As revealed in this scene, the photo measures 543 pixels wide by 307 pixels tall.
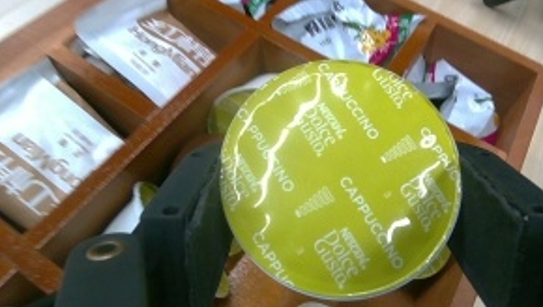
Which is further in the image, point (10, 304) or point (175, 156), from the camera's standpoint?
point (175, 156)

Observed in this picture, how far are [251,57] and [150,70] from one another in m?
0.045

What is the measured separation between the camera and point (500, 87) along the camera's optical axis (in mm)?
202

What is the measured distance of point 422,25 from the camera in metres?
0.200

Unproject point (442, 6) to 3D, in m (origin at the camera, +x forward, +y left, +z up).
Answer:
(0.292, -0.128, 0.109)

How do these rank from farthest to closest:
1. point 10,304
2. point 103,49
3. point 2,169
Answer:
point 103,49 → point 2,169 → point 10,304

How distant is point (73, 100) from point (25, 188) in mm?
41

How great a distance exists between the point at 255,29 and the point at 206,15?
1.06 inches

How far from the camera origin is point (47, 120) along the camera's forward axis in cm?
17.0

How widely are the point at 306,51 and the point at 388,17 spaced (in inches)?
2.34

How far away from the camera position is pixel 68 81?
0.179 metres

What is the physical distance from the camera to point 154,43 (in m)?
0.191

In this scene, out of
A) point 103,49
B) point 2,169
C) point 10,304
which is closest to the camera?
point 10,304

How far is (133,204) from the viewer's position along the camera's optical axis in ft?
0.488

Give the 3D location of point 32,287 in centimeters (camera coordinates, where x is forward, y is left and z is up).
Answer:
(13.5, 7.6, -4.3)

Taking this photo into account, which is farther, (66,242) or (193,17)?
(193,17)

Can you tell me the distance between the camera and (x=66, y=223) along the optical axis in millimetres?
137

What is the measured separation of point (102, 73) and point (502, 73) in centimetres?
18.9

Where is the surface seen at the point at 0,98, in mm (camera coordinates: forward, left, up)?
(164, 105, 22)

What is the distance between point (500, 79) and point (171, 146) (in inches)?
6.49

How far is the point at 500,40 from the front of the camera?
10.82 inches

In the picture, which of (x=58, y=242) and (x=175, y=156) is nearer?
(x=58, y=242)

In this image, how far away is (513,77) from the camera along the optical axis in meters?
0.195
